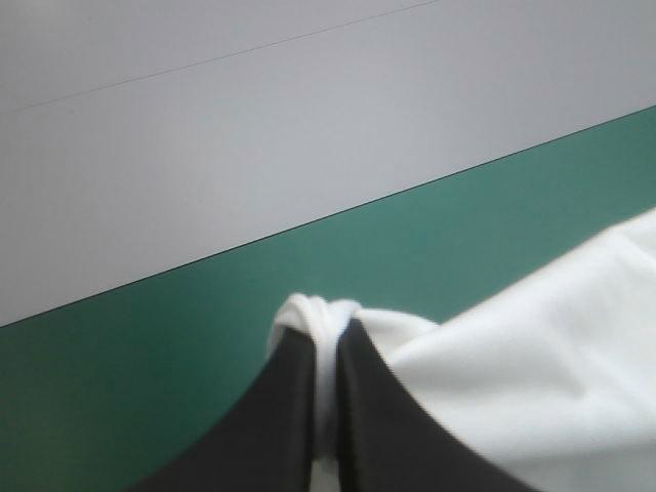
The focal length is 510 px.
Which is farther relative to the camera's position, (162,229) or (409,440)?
(162,229)

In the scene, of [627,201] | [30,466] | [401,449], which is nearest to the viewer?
[401,449]

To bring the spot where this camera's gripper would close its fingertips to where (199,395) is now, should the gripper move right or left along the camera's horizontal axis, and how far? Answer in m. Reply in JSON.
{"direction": "left", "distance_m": 0.117}

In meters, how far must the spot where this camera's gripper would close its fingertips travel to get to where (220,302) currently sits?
0.435

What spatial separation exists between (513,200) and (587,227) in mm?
84

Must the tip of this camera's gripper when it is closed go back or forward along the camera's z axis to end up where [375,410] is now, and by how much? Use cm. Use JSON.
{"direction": "back", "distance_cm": 4.2}

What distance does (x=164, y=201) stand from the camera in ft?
2.060

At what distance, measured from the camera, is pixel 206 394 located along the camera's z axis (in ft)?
1.560

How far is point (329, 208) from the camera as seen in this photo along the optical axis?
1.982 ft

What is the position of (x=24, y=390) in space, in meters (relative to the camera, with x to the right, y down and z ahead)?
(-0.283, 0.160, 0.483)

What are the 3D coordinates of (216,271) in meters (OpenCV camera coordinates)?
(-0.119, 0.056, 0.562)

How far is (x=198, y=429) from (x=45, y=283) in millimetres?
250

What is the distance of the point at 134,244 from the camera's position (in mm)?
589

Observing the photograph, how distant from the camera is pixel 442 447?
6.8 centimetres

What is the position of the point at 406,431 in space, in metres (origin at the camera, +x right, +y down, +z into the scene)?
(0.012, 0.030, 0.073)

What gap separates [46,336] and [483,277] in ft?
1.494

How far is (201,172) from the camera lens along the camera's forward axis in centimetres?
65.5

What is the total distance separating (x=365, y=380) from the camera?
8.7 cm

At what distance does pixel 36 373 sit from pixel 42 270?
0.127 metres

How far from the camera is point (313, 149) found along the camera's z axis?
66.8 cm

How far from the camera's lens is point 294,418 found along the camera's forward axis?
76 mm

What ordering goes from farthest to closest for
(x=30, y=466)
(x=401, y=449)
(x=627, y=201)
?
(x=627, y=201) → (x=30, y=466) → (x=401, y=449)

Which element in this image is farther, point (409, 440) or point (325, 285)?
point (325, 285)

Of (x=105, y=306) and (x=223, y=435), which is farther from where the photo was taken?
(x=105, y=306)

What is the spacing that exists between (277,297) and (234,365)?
0.272 ft

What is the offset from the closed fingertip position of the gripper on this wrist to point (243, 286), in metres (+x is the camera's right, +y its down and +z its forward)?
(-0.089, 0.040, 0.428)

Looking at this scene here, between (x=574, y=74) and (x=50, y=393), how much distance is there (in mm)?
752
